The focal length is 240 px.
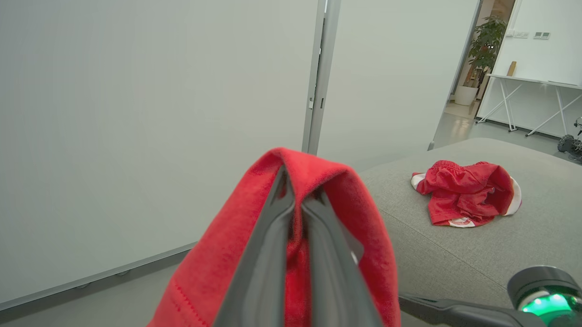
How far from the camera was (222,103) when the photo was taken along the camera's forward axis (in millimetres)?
579

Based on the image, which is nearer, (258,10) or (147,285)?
(258,10)

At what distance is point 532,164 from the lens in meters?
0.777

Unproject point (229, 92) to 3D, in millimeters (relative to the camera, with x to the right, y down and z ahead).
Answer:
(-151, -179, 579)

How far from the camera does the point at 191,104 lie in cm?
53.7

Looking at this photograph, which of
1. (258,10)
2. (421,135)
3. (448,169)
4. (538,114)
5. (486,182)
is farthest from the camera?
(538,114)

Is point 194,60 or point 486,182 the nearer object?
point 486,182

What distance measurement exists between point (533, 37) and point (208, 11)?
171.27 inches

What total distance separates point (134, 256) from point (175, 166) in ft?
0.881

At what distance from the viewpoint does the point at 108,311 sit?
55.8cm

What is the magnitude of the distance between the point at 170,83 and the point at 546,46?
14.545ft

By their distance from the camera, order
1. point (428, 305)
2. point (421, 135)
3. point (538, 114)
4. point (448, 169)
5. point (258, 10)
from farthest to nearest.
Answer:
point (538, 114), point (421, 135), point (258, 10), point (448, 169), point (428, 305)

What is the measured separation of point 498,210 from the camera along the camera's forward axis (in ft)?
1.464

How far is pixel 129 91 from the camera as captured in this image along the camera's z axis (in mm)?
456

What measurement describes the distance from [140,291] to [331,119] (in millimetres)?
772

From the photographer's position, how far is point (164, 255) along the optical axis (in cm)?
65.4

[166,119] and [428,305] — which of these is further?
[166,119]

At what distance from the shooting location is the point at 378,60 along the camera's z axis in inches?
33.38

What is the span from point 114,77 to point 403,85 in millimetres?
1016

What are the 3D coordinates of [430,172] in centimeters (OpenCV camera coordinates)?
(30.7, 2.0, 51.0)

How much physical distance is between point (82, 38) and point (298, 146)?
0.586 metres

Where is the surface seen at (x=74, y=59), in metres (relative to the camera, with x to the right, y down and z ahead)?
(-0.379, -0.182, 0.387)

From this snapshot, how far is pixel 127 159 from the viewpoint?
50.6cm
